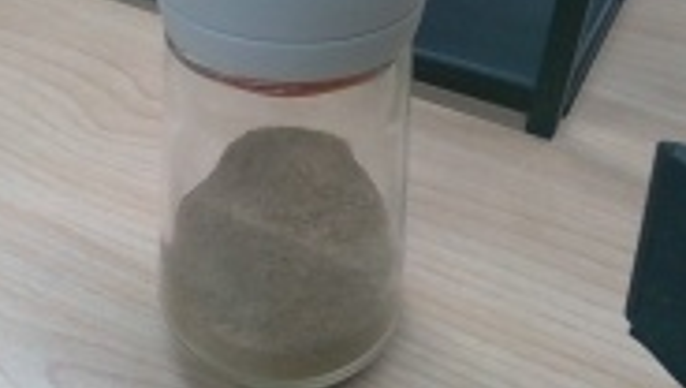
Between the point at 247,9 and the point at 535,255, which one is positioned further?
the point at 535,255

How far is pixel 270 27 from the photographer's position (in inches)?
6.72

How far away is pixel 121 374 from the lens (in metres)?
0.248

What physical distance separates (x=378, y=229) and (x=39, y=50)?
22.3cm

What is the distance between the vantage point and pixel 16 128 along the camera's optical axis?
323 mm

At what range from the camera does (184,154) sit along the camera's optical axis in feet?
0.671

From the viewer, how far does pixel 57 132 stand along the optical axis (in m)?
0.323

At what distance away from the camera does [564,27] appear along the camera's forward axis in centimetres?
33.0

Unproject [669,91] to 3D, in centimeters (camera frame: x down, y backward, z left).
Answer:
(-4.8, -39.8, -14.8)

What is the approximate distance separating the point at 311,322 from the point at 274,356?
0.016 m

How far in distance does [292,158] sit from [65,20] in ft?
0.792

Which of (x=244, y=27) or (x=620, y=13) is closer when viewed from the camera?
(x=244, y=27)

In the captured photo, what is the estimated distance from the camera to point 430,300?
286mm

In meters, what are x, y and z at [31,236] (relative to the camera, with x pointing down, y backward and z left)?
(0.016, -0.283, 0.112)

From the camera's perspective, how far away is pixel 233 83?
18.5 cm

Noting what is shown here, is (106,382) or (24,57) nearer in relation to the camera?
(106,382)

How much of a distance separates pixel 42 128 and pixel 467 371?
0.191 m
